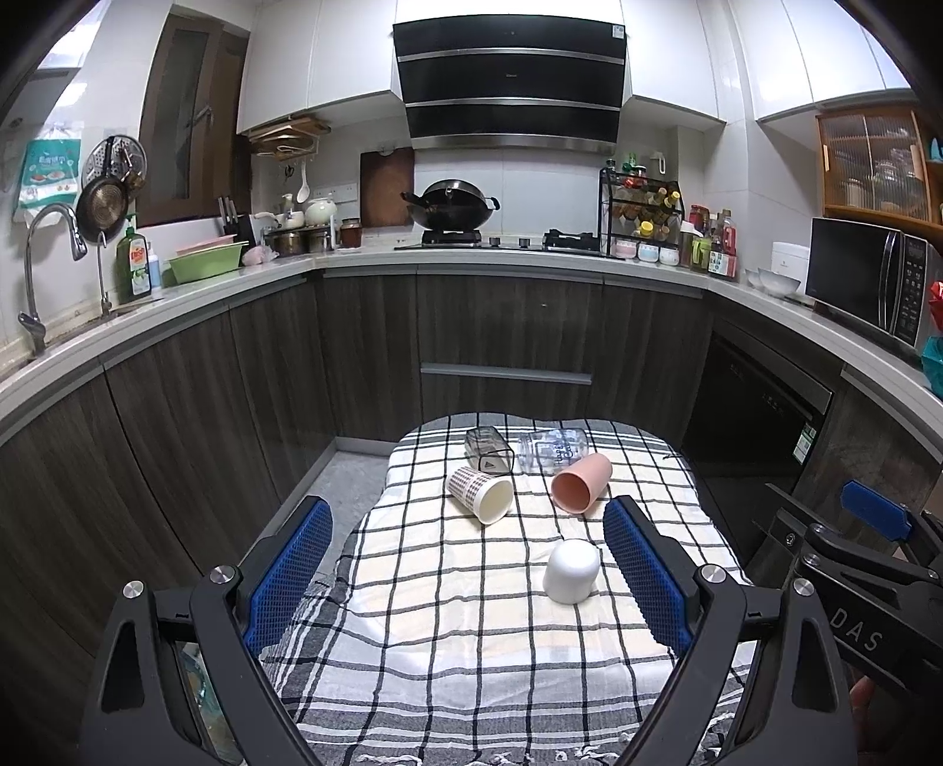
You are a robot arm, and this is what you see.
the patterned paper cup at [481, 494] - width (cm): 6
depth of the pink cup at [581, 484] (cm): 57
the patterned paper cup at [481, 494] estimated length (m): 0.10
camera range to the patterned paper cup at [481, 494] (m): 0.50
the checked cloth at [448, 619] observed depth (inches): 15
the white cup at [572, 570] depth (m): 0.38
